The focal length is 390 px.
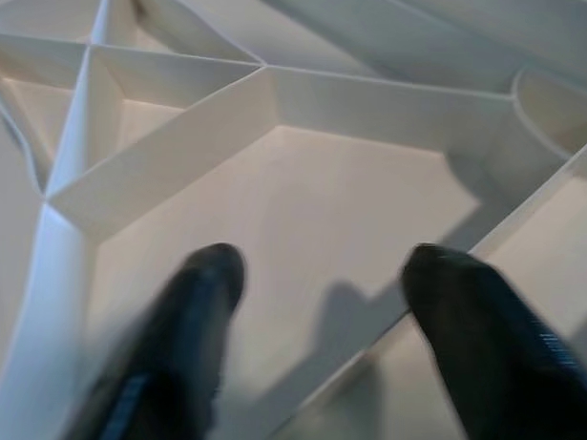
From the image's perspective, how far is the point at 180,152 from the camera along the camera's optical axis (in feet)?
0.538

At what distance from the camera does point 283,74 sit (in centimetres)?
16.6

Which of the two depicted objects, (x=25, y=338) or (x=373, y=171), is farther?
(x=373, y=171)

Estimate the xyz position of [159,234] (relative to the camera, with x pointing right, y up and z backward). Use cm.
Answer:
(-5.6, -0.6, -16.5)

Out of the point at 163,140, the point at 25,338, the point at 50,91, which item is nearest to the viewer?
the point at 25,338

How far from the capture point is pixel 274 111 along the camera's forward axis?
0.566ft

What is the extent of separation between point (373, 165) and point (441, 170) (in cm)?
2.8

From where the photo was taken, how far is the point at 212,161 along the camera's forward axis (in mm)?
175

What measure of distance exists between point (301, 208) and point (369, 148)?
4.2cm

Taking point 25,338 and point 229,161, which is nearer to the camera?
point 25,338

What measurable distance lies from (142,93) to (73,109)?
3.6 cm

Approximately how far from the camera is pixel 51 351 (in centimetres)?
12.6

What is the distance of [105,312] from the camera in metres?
0.145

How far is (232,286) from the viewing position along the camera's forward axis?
0.086 m

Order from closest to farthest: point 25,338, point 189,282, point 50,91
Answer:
point 189,282 < point 25,338 < point 50,91

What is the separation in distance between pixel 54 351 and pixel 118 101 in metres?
0.124

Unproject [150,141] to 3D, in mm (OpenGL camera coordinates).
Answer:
(-57, 31, -155)

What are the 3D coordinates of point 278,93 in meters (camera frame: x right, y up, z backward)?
(-0.007, 0.055, -0.168)

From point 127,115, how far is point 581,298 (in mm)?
200

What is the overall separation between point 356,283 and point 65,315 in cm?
10.3

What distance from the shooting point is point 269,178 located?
17.5cm

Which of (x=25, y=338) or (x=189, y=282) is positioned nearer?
(x=189, y=282)

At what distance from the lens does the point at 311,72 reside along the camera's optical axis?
169 millimetres
